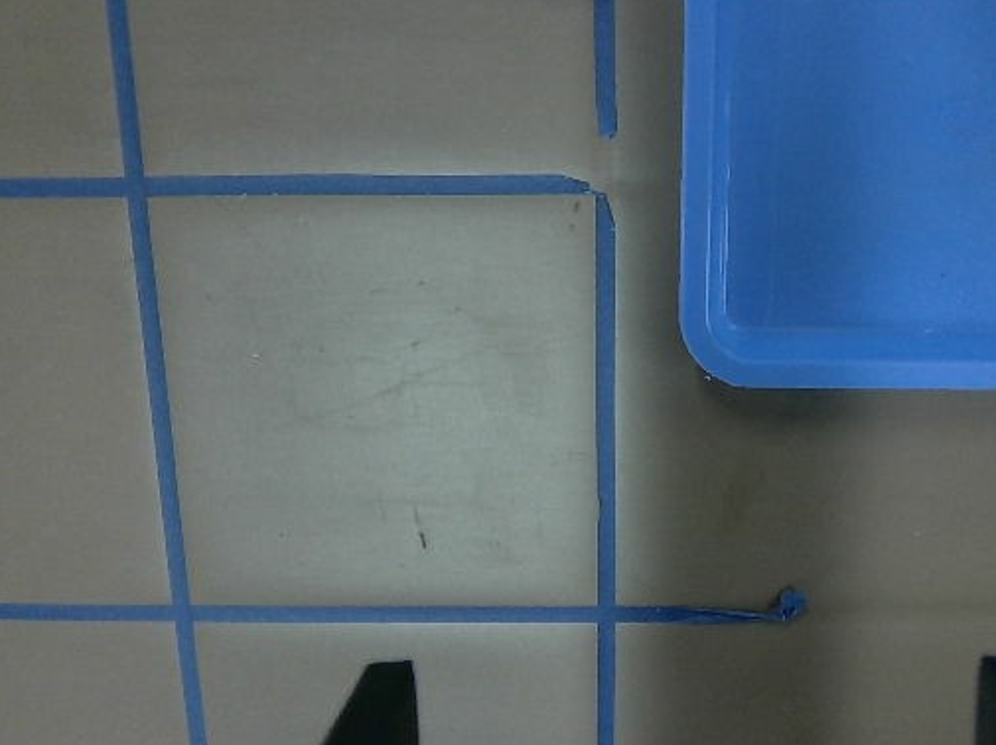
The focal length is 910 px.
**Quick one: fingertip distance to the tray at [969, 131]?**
Around 38 centimetres to the tray.

